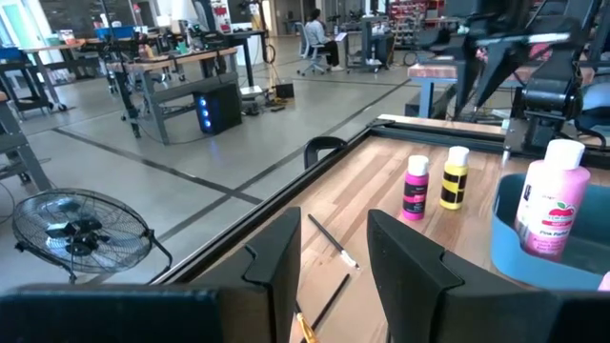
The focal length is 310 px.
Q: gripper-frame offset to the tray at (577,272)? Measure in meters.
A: 0.259 right, then 0.141 down, then 0.157 forward
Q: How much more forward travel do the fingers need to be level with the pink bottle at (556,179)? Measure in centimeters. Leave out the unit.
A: 18.4
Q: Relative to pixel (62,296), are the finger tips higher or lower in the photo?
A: Higher
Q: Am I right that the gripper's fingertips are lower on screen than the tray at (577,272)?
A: No
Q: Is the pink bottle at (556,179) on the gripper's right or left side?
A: right
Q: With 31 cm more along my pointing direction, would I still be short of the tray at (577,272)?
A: No
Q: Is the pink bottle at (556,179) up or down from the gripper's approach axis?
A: down
